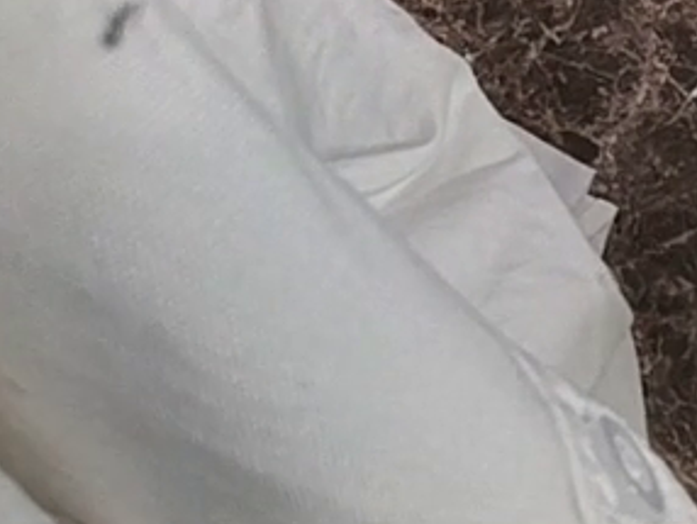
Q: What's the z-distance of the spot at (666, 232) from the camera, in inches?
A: Looks like 12.1 inches.
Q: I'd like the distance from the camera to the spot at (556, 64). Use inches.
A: 13.3 inches.
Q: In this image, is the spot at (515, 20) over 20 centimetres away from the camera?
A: yes
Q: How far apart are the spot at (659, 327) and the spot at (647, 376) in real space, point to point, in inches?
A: It's about 0.9 inches.
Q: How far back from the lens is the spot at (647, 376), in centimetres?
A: Approximately 26.8 centimetres.
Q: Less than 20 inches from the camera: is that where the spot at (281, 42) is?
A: yes
